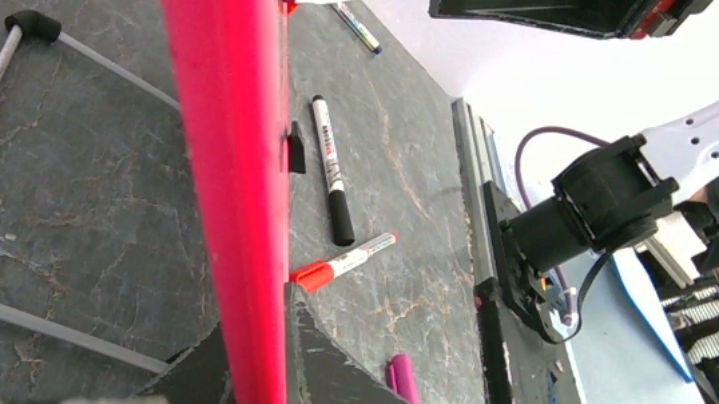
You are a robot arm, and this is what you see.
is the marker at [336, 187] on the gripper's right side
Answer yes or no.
Yes
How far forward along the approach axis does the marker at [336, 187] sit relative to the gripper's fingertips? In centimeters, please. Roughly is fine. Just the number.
18
